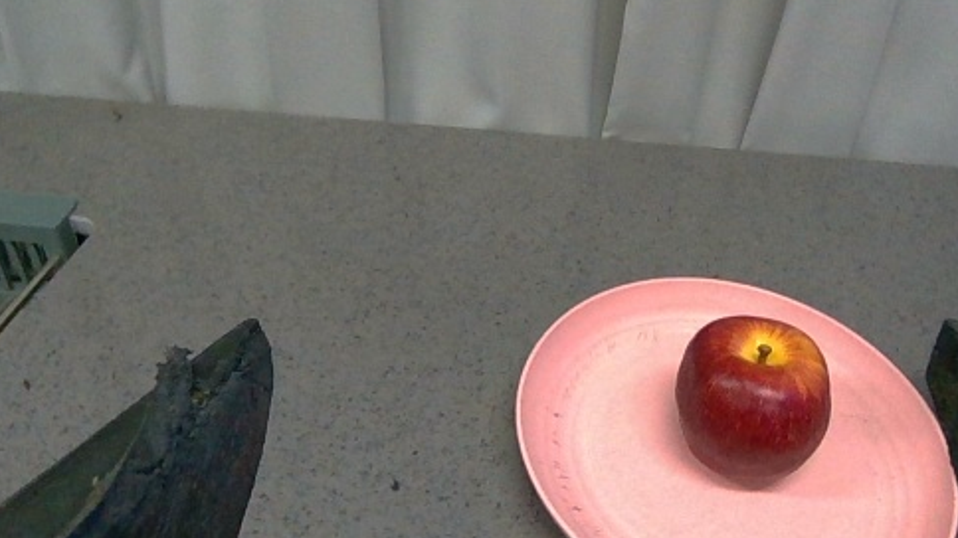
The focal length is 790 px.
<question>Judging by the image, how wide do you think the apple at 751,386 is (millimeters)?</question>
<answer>73</answer>
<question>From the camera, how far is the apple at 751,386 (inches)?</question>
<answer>14.9</answer>
